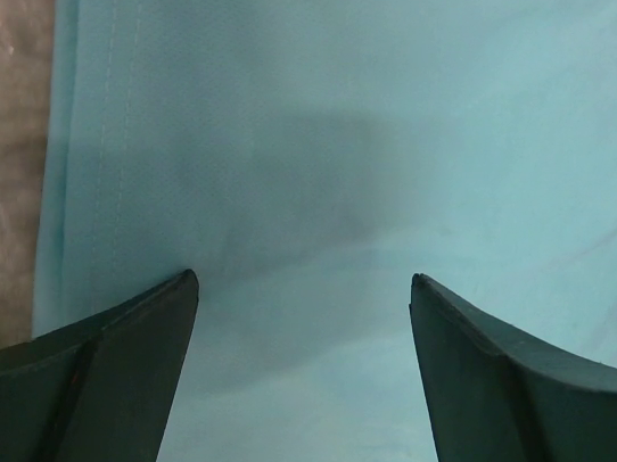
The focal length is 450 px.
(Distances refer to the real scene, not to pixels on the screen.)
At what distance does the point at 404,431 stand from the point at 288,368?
0.324 feet

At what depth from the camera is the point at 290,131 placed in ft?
0.48

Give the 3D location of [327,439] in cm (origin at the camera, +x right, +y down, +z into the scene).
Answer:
(0.9, 10.1, 21.4)

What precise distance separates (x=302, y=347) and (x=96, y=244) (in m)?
0.09

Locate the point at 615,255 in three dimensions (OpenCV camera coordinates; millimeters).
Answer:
(193, 15, 274)

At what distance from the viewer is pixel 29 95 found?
0.362 feet

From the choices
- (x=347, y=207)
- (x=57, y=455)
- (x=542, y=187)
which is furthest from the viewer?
(x=542, y=187)

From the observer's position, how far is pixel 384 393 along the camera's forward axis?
0.723 ft

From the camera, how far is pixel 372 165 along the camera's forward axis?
0.17 m

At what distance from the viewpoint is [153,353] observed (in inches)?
4.57

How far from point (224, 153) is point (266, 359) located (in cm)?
8.5

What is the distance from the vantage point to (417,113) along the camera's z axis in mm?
164

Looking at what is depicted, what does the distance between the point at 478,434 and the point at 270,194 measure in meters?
0.10

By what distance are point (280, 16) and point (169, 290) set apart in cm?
8.6

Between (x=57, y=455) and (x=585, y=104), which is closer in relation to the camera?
(x=57, y=455)

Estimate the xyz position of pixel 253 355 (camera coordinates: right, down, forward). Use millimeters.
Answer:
(-21, 48, 174)

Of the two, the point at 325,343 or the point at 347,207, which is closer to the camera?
the point at 347,207

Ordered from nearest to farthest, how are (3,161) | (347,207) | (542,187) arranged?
(3,161)
(347,207)
(542,187)

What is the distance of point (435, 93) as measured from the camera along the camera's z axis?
165 mm

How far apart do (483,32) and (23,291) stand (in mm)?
176

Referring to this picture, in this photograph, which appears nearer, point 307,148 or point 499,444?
point 499,444

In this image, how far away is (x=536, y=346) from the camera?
8.6 centimetres

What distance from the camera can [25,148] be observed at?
114mm
